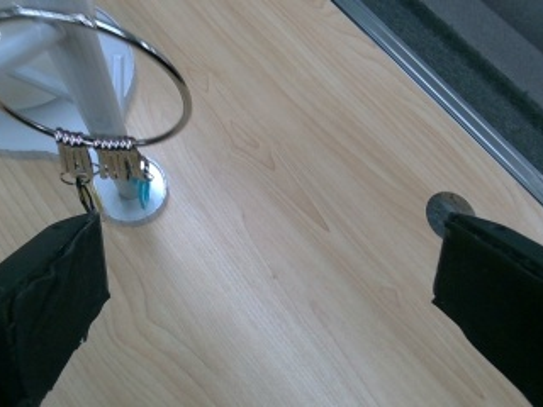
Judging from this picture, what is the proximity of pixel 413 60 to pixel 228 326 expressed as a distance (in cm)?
120.2

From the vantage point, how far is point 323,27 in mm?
399

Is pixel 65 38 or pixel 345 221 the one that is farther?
pixel 345 221

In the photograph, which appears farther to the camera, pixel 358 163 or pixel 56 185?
pixel 358 163

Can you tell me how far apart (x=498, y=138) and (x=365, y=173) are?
1053 mm

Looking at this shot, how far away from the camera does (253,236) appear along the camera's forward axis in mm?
307

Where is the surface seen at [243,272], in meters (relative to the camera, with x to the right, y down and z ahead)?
(-0.023, 0.055, 0.295)

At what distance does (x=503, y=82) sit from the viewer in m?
1.277

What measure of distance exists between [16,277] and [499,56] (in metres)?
1.580

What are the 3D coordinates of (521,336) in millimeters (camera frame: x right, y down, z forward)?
(46, 25, 72)

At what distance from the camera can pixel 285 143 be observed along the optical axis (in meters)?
0.343

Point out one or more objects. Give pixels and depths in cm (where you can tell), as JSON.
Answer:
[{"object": "ring", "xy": [158, 58]}, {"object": "small round metal disc", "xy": [448, 207]}, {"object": "post", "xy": [87, 77], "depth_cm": 15.1}]

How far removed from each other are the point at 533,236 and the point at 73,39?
40.7cm

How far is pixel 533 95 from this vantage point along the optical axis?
1.283 m

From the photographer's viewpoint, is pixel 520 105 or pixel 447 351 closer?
pixel 447 351

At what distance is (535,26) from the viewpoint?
4.591 ft

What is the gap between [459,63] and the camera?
126.3 centimetres

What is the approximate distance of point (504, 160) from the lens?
3.845 feet
